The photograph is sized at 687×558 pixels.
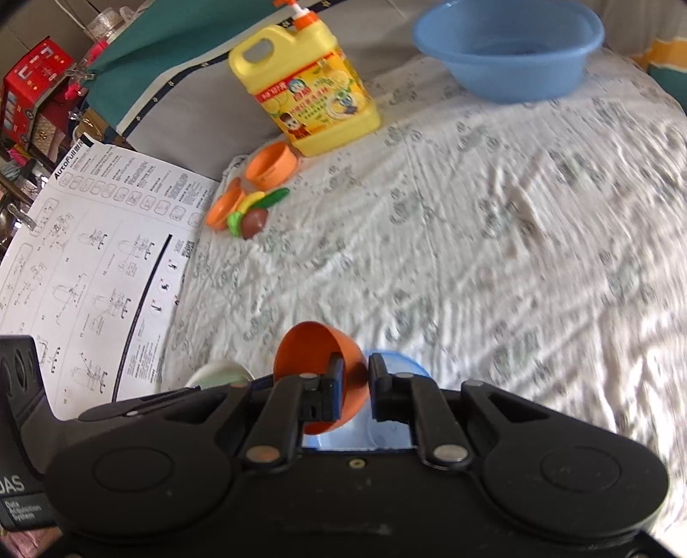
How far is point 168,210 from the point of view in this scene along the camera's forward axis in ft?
2.06

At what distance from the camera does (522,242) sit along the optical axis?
25.4 cm

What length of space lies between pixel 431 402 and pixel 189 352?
44.1 centimetres

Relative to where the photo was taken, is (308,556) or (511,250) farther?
(511,250)

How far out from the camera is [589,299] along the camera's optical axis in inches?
7.87

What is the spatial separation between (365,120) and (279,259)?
0.24m

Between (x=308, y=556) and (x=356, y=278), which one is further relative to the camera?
(x=356, y=278)

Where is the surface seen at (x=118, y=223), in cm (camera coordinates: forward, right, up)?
(55.2, -52.3, 13.2)

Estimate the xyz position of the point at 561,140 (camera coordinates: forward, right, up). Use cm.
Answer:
(27.4, 22.8, 15.9)

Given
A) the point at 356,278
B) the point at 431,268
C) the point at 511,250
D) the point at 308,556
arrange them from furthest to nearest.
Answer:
the point at 356,278 > the point at 431,268 > the point at 511,250 > the point at 308,556

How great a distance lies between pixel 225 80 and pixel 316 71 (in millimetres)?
281

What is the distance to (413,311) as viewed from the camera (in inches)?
10.94

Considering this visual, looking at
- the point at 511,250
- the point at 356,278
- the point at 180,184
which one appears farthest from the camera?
the point at 180,184

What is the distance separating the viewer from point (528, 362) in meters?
0.21

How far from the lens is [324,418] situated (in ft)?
0.33

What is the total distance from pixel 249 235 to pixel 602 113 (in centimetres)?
52.2

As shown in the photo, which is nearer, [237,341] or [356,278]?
[356,278]

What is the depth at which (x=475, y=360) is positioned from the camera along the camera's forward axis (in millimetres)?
230

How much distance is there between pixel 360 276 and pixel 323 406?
232mm

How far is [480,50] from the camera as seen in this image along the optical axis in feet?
1.30

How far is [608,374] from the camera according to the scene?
0.17 m

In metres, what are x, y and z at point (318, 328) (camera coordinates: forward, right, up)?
(0.162, -0.019, -0.023)

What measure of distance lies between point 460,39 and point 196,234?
25.41 inches
